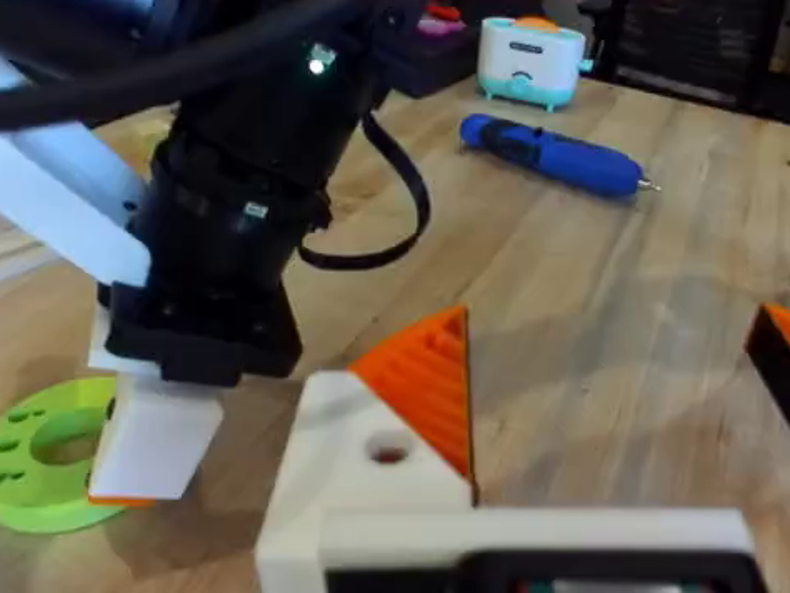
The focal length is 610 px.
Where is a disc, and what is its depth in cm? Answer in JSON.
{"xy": [34, 478], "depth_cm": 28.8}
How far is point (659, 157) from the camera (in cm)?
72.0
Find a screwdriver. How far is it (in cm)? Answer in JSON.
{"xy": [559, 154], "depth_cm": 61.6}
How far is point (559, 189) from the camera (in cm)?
62.9
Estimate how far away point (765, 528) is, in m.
0.33
